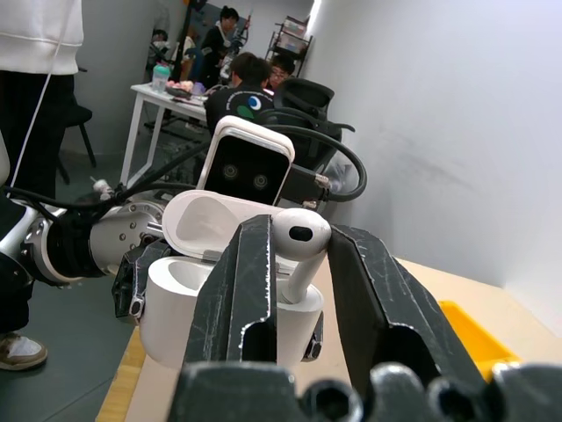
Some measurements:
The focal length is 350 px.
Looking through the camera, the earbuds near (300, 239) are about ten centimetres away.
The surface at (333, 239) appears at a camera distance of ten centimetres.
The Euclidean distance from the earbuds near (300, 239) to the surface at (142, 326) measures seven centimetres.
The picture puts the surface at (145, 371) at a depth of thirty-two centimetres.
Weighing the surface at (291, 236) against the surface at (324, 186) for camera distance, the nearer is the surface at (291, 236).
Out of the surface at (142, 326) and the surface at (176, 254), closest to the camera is the surface at (142, 326).
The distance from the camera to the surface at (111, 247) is twenty-six centimetres.
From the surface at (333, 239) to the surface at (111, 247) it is twenty-two centimetres.
